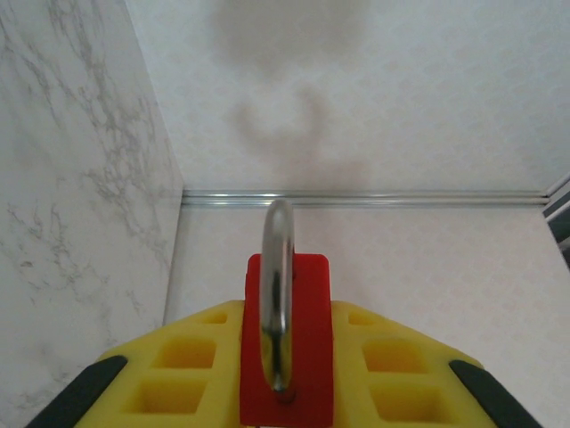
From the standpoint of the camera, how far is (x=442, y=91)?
2.036 ft

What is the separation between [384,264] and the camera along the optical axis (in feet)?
2.683

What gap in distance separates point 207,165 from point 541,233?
33.51 inches

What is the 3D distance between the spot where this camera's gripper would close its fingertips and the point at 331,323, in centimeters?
1.9

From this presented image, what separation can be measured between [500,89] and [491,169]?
252mm

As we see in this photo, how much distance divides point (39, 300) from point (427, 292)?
2.404 ft

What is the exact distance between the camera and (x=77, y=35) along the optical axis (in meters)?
0.365

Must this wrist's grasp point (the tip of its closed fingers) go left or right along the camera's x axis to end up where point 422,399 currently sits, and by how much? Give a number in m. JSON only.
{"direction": "right", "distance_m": 0.023}

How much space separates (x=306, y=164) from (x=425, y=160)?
26.7 centimetres

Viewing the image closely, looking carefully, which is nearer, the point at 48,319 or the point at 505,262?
the point at 48,319

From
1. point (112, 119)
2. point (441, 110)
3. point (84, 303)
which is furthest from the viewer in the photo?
point (441, 110)

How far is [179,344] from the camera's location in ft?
0.237

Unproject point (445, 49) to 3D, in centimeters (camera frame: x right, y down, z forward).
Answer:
(25.8, -26.0, 55.1)

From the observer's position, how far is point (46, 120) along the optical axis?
315 millimetres

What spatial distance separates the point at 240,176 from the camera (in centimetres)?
83.3

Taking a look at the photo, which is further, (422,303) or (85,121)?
(422,303)

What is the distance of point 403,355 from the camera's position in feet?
0.237

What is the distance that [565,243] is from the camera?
35.00 inches

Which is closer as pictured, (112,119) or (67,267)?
(67,267)

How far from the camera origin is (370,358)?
73 millimetres

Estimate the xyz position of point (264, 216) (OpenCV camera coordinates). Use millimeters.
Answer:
(-49, 9, 875)

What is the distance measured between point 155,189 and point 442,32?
0.540 m

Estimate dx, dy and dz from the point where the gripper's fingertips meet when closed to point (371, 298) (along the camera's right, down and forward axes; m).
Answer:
(0.195, 0.161, 0.679)

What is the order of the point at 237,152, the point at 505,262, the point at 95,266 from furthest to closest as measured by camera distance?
the point at 505,262
the point at 237,152
the point at 95,266

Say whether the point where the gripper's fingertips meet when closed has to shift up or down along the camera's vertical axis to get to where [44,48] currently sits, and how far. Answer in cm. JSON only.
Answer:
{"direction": "up", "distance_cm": 17.8}

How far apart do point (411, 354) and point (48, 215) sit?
34.8 centimetres

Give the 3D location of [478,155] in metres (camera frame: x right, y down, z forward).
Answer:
(0.434, -0.127, 0.770)
